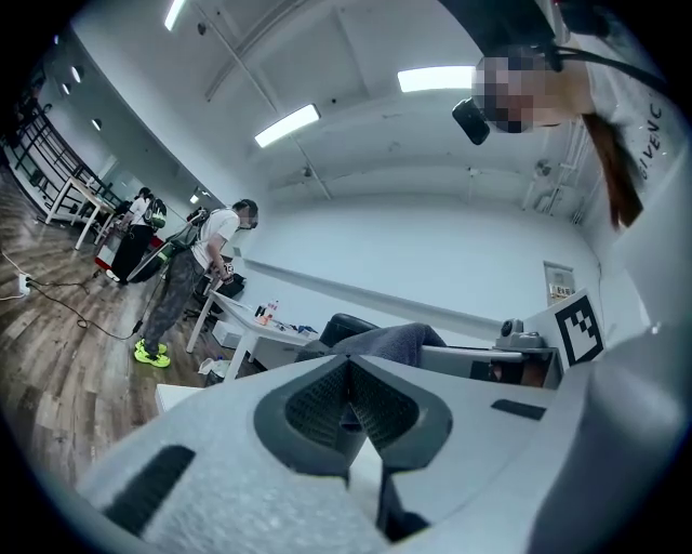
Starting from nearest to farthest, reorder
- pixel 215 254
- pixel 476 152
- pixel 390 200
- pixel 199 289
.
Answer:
pixel 215 254 < pixel 476 152 < pixel 390 200 < pixel 199 289

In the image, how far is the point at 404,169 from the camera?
6.474ft

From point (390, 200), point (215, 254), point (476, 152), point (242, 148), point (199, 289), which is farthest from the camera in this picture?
point (199, 289)

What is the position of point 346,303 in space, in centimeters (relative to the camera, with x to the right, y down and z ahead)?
(0.2, 34.5, 195.5)

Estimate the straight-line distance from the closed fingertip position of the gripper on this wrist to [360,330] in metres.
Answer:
0.086

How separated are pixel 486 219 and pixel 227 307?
2.912m

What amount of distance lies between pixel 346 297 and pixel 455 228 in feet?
5.178

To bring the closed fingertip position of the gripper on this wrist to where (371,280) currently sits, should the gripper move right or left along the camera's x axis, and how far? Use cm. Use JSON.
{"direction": "right", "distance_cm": 28.0}

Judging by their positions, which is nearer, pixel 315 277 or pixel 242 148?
pixel 315 277

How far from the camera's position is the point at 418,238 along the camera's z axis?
1.854 m

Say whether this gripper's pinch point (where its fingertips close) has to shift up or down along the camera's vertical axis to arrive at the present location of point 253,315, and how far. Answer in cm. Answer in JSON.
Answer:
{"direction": "down", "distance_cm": 33.4}

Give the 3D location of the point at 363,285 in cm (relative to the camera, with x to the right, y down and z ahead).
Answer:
(20.2, 11.6, 187.2)

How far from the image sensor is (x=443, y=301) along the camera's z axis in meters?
1.449

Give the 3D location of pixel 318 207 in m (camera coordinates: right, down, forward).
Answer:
(-0.533, -1.299, 2.967)

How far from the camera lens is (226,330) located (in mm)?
2094

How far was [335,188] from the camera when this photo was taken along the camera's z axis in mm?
2782

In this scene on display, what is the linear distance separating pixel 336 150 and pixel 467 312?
284.0 cm

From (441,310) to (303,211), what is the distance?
2.934 meters

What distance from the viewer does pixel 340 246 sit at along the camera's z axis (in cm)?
229.5

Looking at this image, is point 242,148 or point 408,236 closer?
point 408,236

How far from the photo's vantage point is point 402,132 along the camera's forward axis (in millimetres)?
1665

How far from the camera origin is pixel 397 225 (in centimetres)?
206.6

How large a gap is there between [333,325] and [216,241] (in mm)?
1316

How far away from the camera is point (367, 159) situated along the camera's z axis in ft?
7.272

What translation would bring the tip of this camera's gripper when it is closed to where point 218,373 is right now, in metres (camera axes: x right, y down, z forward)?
(-0.958, 0.685, 0.815)

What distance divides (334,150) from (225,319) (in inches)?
139.98
